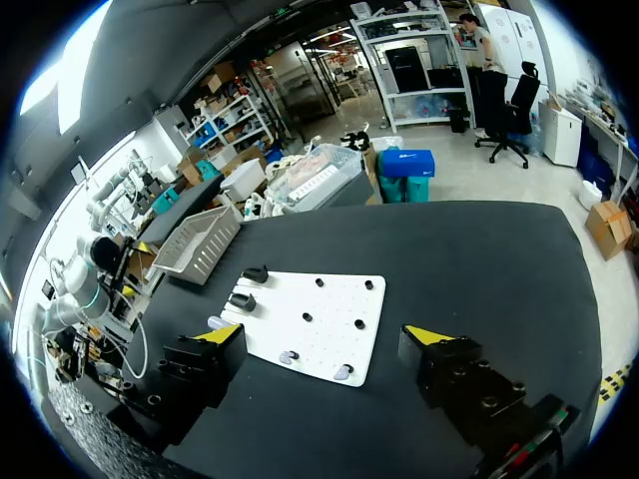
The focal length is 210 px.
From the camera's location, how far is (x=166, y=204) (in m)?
1.716

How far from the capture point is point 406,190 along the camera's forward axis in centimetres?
123.7

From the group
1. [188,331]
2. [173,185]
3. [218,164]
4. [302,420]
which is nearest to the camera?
[302,420]

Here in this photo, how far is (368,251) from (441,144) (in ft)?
7.733

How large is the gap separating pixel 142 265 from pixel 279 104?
3471 millimetres

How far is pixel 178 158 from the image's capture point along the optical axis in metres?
3.678

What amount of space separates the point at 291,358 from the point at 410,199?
124.0 centimetres

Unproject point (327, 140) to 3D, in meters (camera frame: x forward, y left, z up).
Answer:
(3.220, -0.072, 1.871)

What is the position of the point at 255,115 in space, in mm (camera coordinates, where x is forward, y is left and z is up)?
(2993, 1199, 2371)

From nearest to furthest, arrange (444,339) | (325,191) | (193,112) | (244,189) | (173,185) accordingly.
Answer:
1. (444,339)
2. (325,191)
3. (244,189)
4. (173,185)
5. (193,112)

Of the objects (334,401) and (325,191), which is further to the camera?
(325,191)

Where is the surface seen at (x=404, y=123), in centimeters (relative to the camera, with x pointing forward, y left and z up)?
(238.0, -112.5, 177.0)

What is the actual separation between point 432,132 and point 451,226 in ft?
8.777

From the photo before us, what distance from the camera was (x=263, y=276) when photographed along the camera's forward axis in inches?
14.53

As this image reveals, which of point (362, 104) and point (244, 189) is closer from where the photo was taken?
point (244, 189)

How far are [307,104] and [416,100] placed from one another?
11.157ft

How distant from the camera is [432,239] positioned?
0.310m

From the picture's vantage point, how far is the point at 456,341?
7.1cm

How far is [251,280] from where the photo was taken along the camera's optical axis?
40.6 cm

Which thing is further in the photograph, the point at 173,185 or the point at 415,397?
the point at 173,185

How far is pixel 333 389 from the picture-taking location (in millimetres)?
222

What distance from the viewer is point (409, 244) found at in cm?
32.3

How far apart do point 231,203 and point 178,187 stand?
240.3 cm
